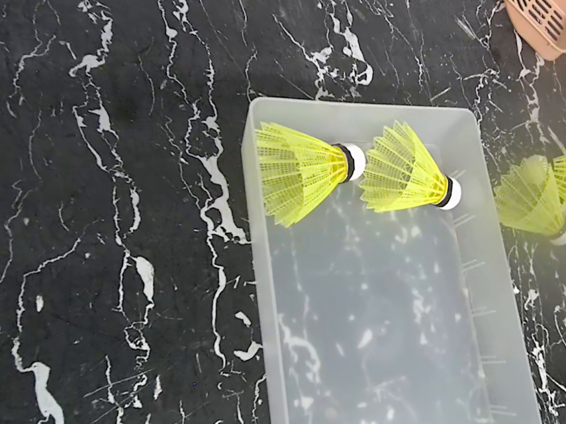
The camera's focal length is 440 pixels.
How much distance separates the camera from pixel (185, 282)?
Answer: 12.2 inches
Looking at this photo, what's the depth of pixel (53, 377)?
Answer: 11.2 inches
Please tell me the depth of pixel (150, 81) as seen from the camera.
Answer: 13.6 inches
